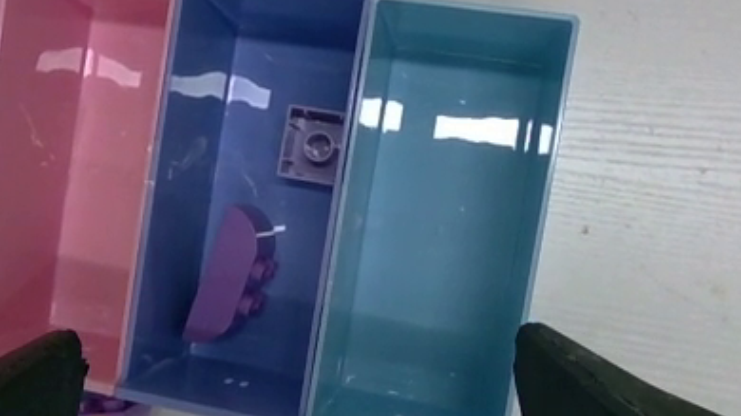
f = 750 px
Prompt: Is the direct distance between the purple-blue bin at pixel (266, 52) and the gripper's fingertips at most 400 mm?
[a] Yes
[b] No
Response: [a]

Prompt: To close up the space between the gripper and the light blue bin at pixel (460, 99), which way should the gripper move sideways?
[a] right
[b] left
Response: [a]

Prompt: Hey, if I nudge the gripper 400 mm forward, are the fingertips going to end up past the light blue bin at pixel (460, 99)?
[a] No
[b] Yes
Response: [b]

